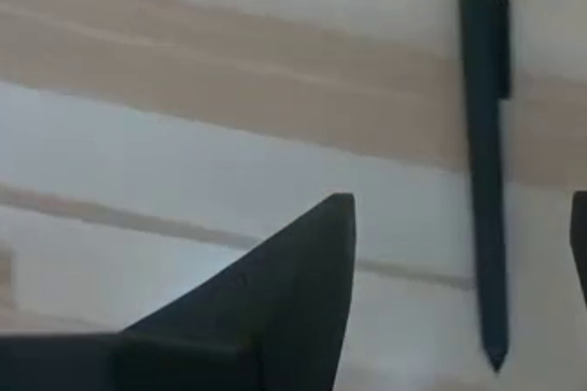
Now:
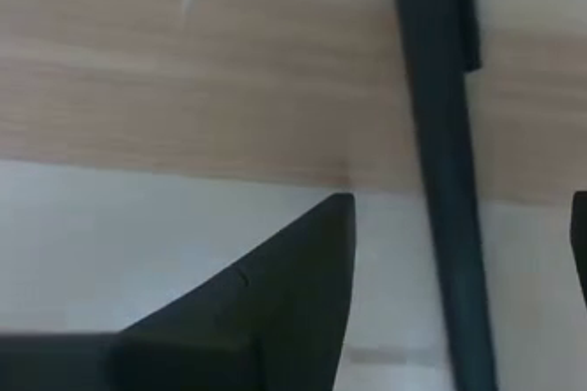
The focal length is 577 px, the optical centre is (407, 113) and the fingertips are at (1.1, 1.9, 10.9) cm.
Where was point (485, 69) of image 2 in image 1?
[515, 99]
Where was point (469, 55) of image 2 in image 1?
[503, 90]
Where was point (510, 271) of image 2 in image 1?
[524, 231]
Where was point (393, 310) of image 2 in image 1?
[438, 248]
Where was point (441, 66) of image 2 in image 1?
[484, 95]
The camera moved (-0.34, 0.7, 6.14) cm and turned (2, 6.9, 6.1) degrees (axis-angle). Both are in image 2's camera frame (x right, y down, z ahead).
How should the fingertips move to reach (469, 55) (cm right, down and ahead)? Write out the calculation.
Match in image 1: (503, 90)
Lens distortion: small
With the camera's turn undone = (503, 90) rotated by (-2, -6.9, -6.1) degrees = (431, 104)
Parallax in y = 104 − 55 = 49 px
Pixels from centre = 104 − 113 = -9 px
Depth = (focal length × move down − pixels from centre × move ahead) / parallax = (577 × 0.7 − (-9) × 6.14) / 49 = (403.9 − (-55.26)) / 49 = 459.16 / 49 = 9.4 cm
Right of the camera = (x − centre x) × depth / focal length = (469 − 407) × 9.4 / 577 = 1.0 cm
Down from the camera = (y − centre y) × depth / focal length = (55 − 113) × 9.4 / 577 = -0.9 cm
From the fingertips = (right, down, depth) − fingertips = (1.0, -0.9, 9.4) − (1.1, 1.9, 10.9) = (-0.1, -2.8, -1.5) cm
Would closing now pinch that exact spot? no
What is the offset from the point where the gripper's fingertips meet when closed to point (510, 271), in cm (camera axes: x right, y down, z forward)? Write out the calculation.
Match in image 1: (524, 231)
Lens distortion: small
With the camera's turn undone = (524, 231) rotated by (-2, -6.9, -6.1) degrees = (466, 240)
Parallax in x = 466 − 510 = -44 px
Pixels from centre = 466 − 407 = 59 px
Depth = (focal length × move right − pixels from centre × move ahead) / parallax = (577 × (-0.34) − 59 × 6.14) / (-44) = (-196.18 − 362.26) / (-44) = -558.44 / (-44) = 12.7 cm
Right of the camera = (x − centre x) × depth / focal length = (510 − 407) × 12.7 / 577 = 2.3 cm
Down from the camera = (y − centre y) × depth / focal length = (271 − 113) × 12.7 / 577 = 3.5 cm
From the fingertips = (right, down, depth) − fingertips = (2.3, 3.5, 12.7) − (1.1, 1.9, 10.9) = (1.2, 1.6, 1.8) cm
Would closing now pinch that exact spot? no
